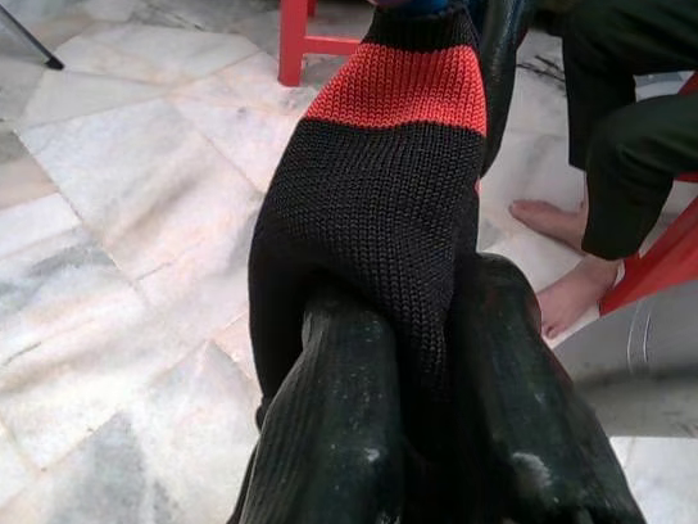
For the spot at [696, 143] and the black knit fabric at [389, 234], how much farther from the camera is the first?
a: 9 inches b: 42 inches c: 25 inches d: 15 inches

c

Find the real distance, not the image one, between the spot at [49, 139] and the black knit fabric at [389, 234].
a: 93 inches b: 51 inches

b

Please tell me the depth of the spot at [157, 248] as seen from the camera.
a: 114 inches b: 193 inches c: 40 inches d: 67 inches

c

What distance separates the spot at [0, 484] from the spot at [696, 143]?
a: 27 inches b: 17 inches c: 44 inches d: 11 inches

c

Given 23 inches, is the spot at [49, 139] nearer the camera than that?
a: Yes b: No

b

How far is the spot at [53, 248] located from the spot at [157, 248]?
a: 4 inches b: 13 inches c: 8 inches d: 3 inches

c

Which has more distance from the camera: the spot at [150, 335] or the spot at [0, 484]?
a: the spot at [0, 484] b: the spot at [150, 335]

b

